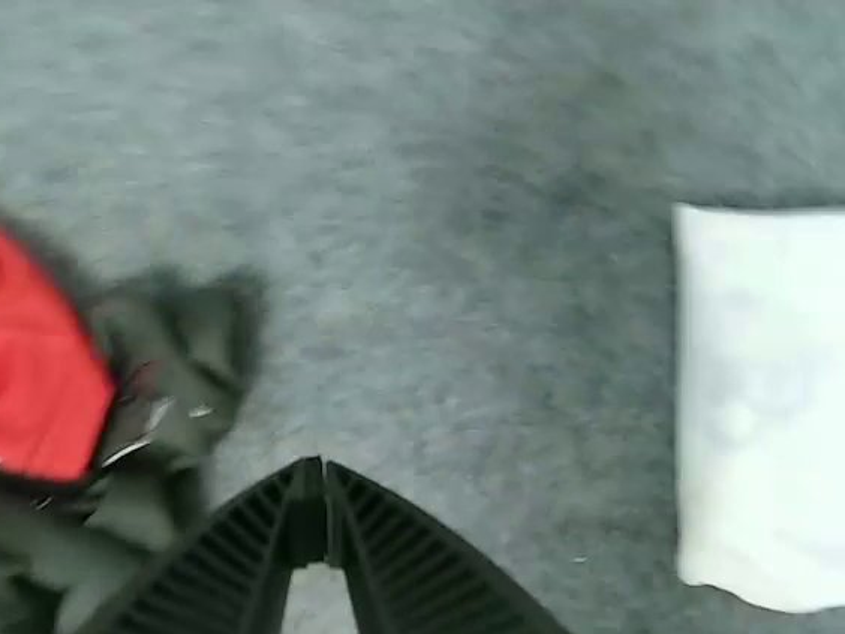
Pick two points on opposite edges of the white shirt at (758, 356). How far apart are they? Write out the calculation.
Actual size ≈ 15.2 cm
Endpoints: (758, 212), (758, 606)
Apparent size = 606 - 212 = 394 px
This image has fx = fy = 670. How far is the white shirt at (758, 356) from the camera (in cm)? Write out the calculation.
Depth = focal length · actual size / apparent size = 670 · 15.2 / 394 = 25.8 cm
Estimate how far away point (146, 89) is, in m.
0.274
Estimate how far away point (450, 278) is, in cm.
26.8
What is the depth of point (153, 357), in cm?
24.6
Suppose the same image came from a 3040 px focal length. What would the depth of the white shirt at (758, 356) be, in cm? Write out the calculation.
Depth = focal length · actual size / apparent size = 3040 · 15.2 / 394 = 117.3 cm
